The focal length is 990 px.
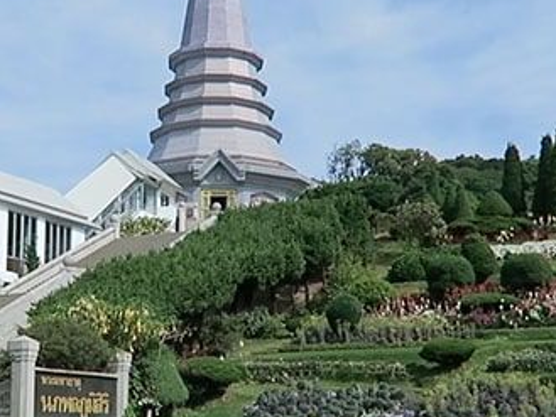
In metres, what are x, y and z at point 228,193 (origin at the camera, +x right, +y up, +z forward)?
(-3.22, 0.98, 64.86)

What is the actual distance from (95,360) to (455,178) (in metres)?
51.9

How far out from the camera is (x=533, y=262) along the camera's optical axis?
120 feet

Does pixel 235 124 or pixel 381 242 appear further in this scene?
pixel 235 124

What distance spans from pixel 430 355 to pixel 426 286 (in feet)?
39.3

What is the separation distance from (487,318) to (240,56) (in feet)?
142

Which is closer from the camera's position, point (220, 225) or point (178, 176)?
point (220, 225)

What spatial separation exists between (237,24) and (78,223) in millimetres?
30109

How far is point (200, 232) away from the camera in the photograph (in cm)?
4115

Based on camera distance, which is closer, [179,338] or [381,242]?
[179,338]

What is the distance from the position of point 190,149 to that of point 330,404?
4456cm

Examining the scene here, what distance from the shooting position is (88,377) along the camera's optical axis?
23.5m

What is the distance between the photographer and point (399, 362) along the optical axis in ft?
94.6

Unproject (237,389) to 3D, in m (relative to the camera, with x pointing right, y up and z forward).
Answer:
(-1.19, -5.31, 28.97)

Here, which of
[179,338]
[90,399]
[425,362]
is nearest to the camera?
[90,399]

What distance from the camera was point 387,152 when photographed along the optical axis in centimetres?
7591

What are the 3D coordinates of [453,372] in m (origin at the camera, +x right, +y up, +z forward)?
(4.80, -4.51, 27.57)

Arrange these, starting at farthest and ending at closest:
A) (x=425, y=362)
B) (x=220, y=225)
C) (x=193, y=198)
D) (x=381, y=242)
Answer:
(x=193, y=198)
(x=381, y=242)
(x=220, y=225)
(x=425, y=362)

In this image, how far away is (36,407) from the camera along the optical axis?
21.3 m

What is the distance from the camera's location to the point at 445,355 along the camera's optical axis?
27516mm

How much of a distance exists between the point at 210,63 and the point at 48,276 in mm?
37003

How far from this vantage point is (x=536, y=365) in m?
26.7

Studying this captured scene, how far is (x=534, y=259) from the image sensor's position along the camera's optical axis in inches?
1450
